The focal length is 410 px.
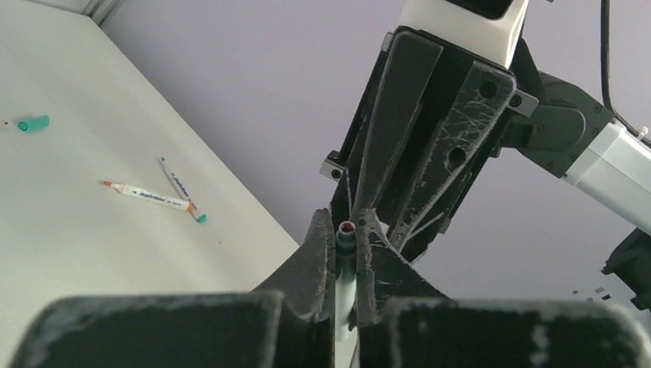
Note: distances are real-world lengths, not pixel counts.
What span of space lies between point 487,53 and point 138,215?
1.405 ft

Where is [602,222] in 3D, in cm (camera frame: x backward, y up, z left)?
(-65.3, -6.3, -45.9)

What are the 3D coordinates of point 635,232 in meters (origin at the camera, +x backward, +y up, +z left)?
(-0.386, -0.048, -0.305)

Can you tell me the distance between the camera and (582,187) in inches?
11.87

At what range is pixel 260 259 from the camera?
603 mm

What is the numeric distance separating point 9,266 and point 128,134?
27.2 centimetres

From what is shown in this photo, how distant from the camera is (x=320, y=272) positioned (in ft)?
0.302

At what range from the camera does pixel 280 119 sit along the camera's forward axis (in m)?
0.745

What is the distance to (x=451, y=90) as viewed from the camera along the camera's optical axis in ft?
0.583

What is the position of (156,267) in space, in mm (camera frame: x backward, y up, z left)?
(-449, -87, 177)

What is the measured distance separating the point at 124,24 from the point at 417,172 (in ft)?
2.536

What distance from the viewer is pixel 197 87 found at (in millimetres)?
764

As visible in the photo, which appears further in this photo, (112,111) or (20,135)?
(112,111)

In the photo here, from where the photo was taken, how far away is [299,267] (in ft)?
0.312

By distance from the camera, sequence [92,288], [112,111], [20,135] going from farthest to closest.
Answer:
[112,111] > [20,135] > [92,288]

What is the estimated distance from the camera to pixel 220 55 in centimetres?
74.5

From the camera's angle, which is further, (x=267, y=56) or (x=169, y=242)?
(x=267, y=56)

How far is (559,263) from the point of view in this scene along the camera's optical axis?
0.682 m

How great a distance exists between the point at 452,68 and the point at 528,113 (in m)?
0.053

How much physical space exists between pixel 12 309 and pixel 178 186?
0.272m

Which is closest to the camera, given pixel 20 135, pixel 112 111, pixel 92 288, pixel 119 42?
pixel 92 288

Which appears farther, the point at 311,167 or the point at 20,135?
the point at 311,167

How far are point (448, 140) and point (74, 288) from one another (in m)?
0.344
